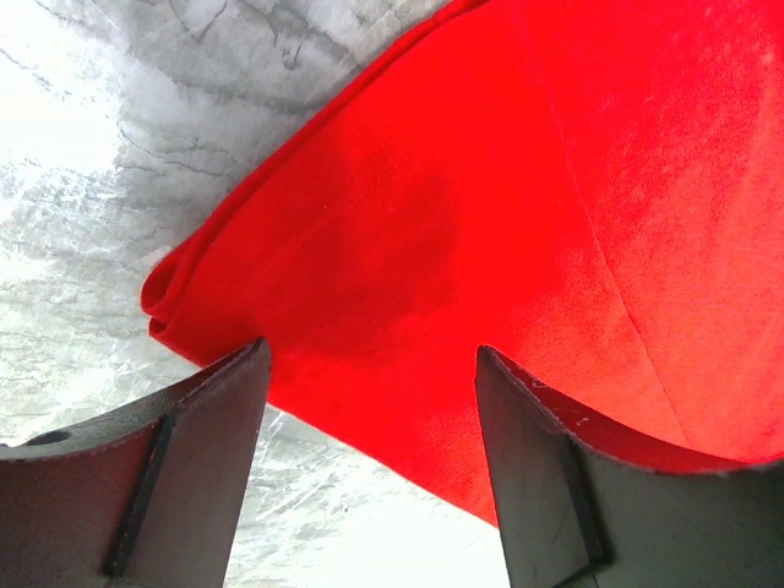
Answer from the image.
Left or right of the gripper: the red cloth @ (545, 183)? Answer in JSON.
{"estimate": "right"}

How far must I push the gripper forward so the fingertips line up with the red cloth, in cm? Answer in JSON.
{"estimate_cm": 4.4}

